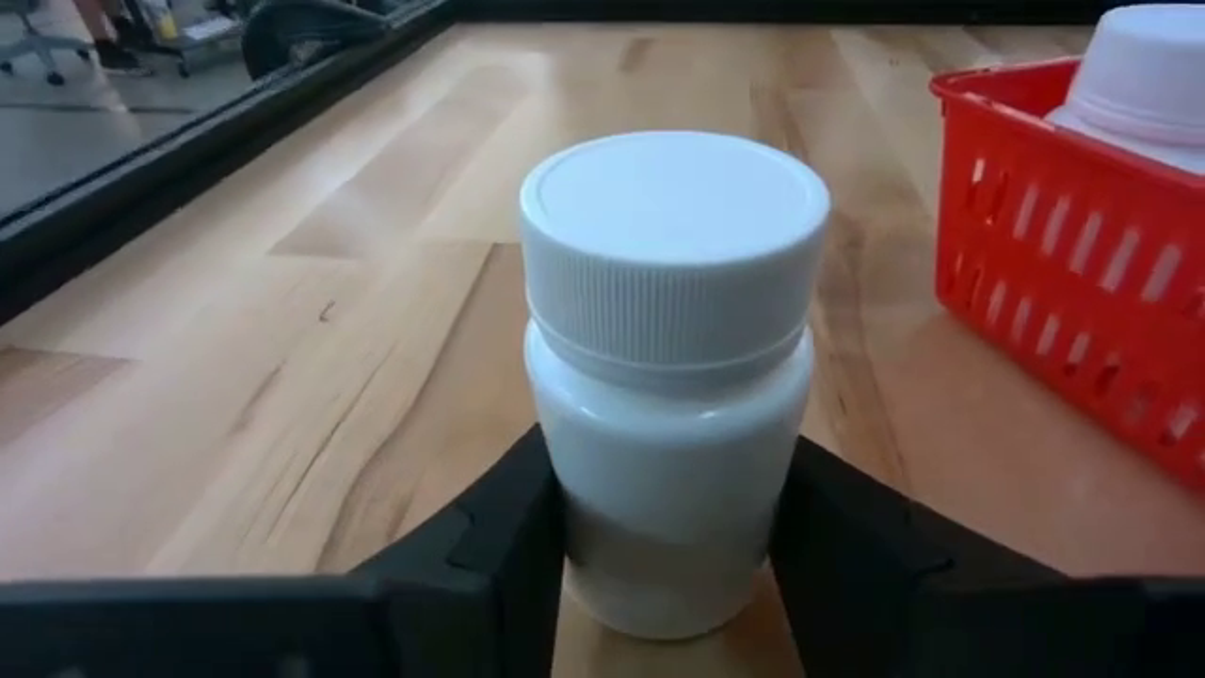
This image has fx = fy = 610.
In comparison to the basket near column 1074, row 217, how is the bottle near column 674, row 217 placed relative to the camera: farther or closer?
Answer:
closer
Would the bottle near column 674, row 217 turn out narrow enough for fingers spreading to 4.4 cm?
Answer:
Yep.
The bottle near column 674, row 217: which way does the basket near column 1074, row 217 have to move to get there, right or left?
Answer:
left
